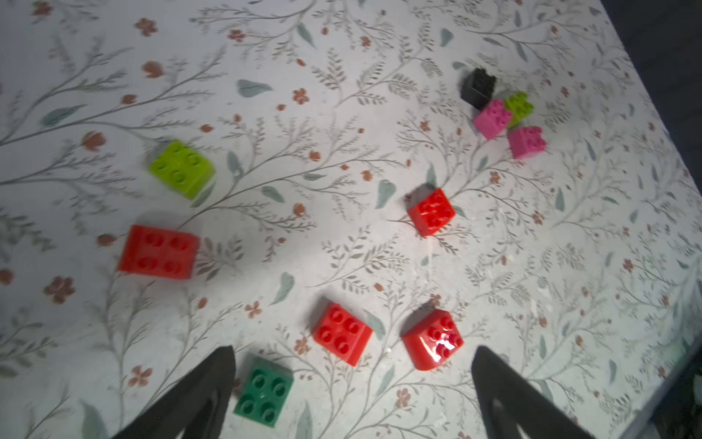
Measured against the claw, the floral table cover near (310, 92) lies left.
Measured against the claw, the red lego brick near (159, 252) lies left.
Measured against the claw, the lime green brick near (181, 168) lies left.
As shown by the wrist cam, the gripper reaches the lime green brick near (181, 168) in aim by moving up.
